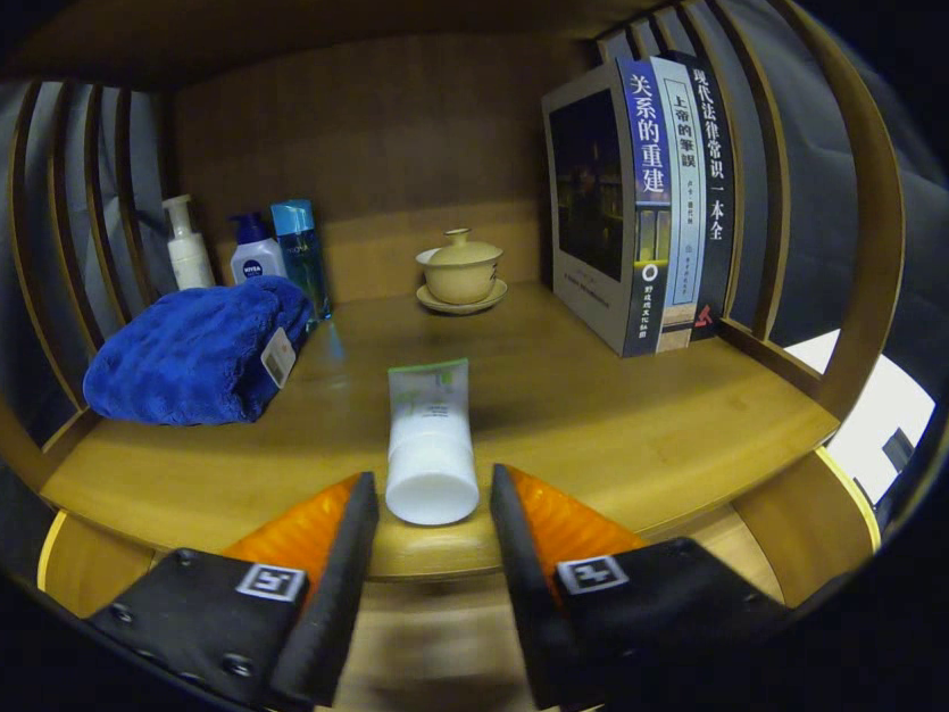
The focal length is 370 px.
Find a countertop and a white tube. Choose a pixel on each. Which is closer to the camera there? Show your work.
Countertop: at (605, 437), depth ≈ 20.0 cm
White tube: at (431, 446), depth ≈ 15.2 cm
Comparison: 15.2 < 20.0
Closer: white tube
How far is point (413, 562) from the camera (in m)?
0.134
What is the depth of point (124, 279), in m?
0.300
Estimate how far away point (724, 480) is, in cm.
14.3
